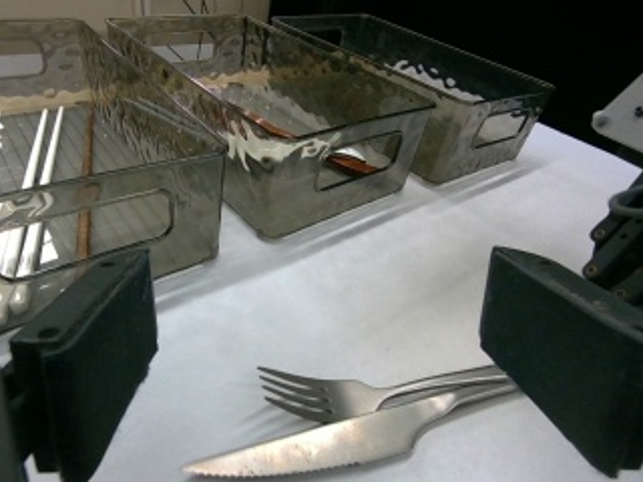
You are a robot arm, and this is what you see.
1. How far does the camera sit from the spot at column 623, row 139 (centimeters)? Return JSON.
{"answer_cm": 20.4}
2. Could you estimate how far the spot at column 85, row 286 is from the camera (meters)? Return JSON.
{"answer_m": 0.077}
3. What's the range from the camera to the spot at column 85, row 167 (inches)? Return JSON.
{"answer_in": 12.3}
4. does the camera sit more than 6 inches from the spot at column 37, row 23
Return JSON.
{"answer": true}
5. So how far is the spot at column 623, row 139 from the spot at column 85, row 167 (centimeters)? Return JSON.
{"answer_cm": 32.9}
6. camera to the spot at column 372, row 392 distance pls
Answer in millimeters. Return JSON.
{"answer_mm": 217}
